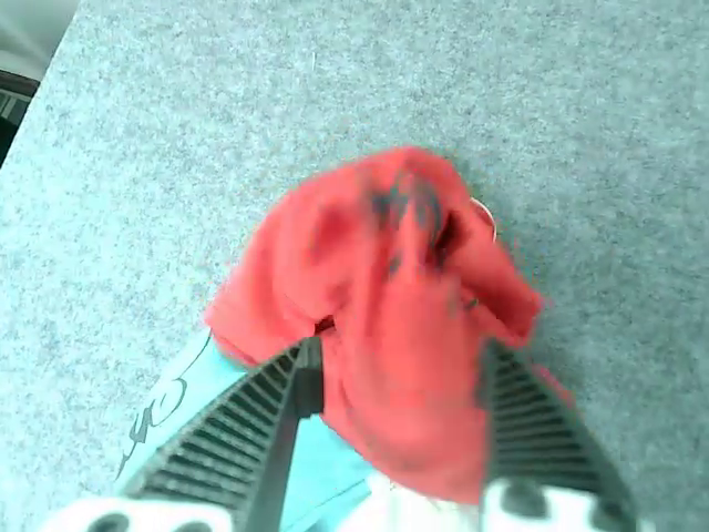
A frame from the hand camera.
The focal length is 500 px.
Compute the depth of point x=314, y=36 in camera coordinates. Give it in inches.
14.0 in.
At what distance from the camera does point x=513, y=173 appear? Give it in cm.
31.4 cm.
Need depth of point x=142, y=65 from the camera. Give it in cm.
37.2 cm.
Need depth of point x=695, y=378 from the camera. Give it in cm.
27.6 cm.
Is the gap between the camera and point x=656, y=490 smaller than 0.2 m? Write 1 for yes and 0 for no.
0
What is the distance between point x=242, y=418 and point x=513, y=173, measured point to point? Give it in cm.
26.2 cm.
